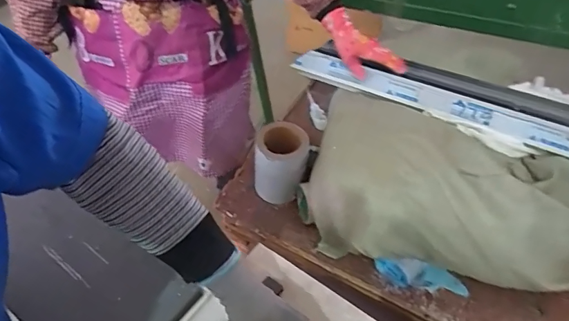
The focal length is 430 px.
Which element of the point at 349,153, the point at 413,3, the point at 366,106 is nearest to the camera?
the point at 349,153

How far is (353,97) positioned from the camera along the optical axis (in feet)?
3.230

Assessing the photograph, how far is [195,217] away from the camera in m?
0.469

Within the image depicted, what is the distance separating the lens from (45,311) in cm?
61.1

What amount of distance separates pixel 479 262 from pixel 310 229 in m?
0.317

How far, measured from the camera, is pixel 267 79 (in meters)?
1.767

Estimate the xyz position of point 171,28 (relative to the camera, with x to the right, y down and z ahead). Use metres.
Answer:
(-0.218, -0.254, 0.828)

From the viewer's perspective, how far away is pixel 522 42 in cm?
107.7

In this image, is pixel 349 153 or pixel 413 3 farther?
pixel 413 3

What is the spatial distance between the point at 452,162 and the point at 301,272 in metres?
0.319

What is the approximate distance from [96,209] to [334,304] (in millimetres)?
358

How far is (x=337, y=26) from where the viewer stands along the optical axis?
90.5cm

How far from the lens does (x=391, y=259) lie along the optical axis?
790mm

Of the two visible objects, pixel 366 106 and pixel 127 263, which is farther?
pixel 366 106

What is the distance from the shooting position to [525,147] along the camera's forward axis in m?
0.796

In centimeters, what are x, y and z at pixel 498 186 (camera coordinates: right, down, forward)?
(35.9, 4.4, 72.3)

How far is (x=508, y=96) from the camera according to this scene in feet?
2.748

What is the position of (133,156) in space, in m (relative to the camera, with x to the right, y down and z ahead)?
(-0.155, -0.005, 0.439)

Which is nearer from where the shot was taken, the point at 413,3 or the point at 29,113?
the point at 29,113

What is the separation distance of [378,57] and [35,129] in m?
0.706

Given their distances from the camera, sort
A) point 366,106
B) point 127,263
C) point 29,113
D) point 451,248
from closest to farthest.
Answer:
point 29,113, point 127,263, point 451,248, point 366,106

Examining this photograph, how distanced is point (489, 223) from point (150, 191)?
550mm

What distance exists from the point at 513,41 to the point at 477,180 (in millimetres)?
536
